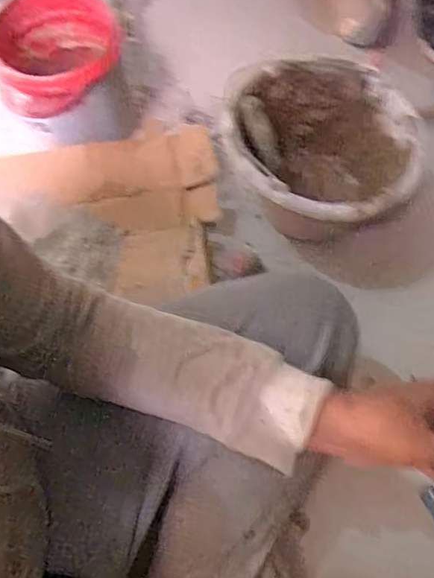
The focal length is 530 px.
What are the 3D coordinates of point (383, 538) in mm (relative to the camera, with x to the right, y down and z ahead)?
(209, 313, 652)

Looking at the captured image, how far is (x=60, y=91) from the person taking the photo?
688mm

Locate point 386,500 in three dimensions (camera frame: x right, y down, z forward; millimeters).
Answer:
(215, 268, 658)

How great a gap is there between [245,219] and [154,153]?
16.7cm

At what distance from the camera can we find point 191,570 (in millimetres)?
500

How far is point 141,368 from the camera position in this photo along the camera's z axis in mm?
447

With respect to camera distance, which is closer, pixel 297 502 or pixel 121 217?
pixel 297 502

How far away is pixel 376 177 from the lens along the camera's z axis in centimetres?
82.0

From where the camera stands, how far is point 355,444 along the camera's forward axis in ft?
1.371

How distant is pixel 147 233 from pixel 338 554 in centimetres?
51.0

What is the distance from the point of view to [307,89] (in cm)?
74.6

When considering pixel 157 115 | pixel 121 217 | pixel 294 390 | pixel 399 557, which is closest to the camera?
pixel 294 390

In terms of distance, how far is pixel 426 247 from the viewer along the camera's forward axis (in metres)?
0.849

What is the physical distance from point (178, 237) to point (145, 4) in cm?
48.4

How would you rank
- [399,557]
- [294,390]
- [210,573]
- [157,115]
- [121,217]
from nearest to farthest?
1. [294,390]
2. [210,573]
3. [399,557]
4. [121,217]
5. [157,115]

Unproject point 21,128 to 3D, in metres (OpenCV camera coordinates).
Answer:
(-0.339, -0.279, 0.924)

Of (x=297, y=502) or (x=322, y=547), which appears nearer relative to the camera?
(x=297, y=502)

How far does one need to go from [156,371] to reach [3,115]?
68.1 centimetres

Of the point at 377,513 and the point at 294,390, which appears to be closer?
the point at 294,390

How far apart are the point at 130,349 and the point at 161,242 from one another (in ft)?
1.187

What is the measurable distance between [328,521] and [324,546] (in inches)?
1.20

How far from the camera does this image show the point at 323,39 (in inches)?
38.87

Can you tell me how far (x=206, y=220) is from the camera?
79.4 cm
